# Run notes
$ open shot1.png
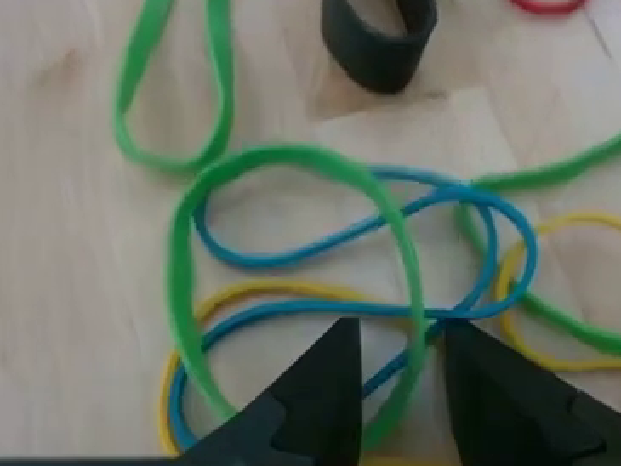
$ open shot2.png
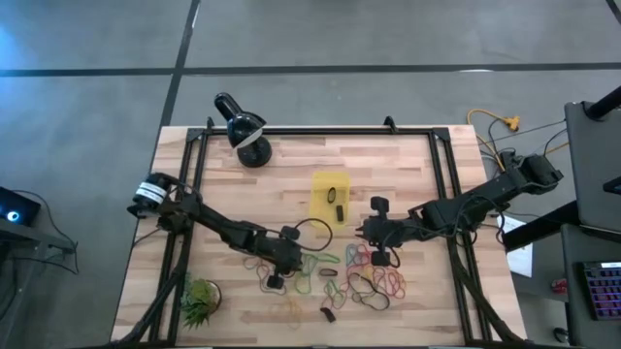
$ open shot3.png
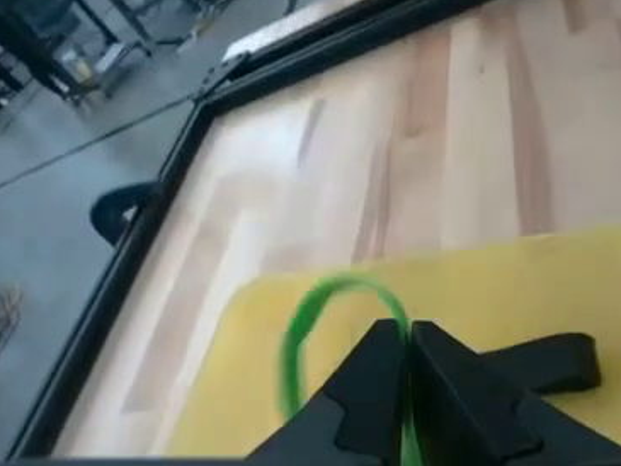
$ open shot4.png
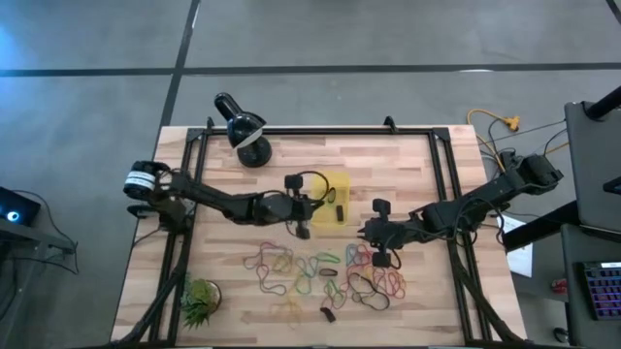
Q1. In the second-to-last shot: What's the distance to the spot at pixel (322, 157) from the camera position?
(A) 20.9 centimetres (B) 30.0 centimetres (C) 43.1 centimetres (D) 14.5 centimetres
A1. (C) 43.1 centimetres

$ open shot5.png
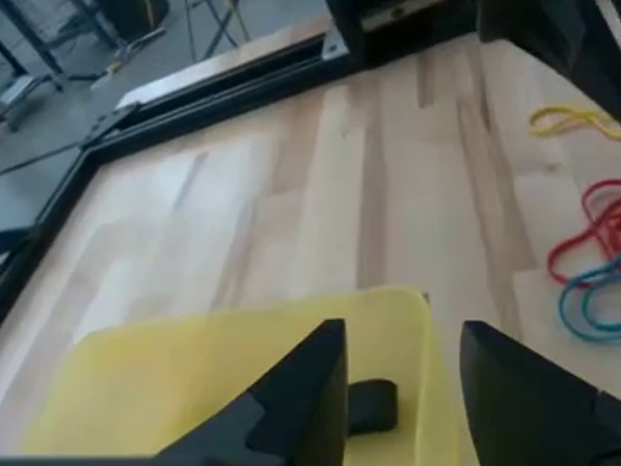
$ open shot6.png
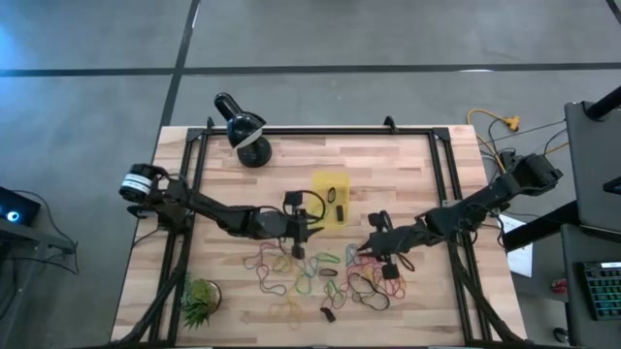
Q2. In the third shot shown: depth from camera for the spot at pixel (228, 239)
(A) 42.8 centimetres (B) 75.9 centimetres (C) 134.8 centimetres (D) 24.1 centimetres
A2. (A) 42.8 centimetres

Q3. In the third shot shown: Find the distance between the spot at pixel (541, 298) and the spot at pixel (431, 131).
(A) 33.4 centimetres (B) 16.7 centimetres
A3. (B) 16.7 centimetres

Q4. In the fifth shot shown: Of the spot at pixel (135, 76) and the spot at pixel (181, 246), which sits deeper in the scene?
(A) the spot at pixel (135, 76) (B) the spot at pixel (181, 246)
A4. (A) the spot at pixel (135, 76)

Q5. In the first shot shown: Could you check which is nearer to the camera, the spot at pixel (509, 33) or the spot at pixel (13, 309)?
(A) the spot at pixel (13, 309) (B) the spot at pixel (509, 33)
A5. (A) the spot at pixel (13, 309)

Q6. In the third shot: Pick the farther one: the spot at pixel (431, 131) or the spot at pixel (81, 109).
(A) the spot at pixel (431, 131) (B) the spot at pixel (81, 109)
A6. (B) the spot at pixel (81, 109)

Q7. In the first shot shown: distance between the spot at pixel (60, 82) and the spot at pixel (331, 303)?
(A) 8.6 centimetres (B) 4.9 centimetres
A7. (A) 8.6 centimetres

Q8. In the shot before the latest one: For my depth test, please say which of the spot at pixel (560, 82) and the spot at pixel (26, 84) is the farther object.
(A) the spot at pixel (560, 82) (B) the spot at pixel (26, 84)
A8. (B) the spot at pixel (26, 84)

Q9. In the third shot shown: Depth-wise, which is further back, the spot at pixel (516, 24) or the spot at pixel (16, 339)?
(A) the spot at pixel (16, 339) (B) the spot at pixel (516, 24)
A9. (A) the spot at pixel (16, 339)

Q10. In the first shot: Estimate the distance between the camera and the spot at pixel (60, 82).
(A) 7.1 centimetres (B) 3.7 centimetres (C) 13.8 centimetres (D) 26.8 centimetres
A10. (C) 13.8 centimetres

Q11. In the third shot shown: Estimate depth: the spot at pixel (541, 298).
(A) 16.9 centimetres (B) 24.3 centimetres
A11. (B) 24.3 centimetres

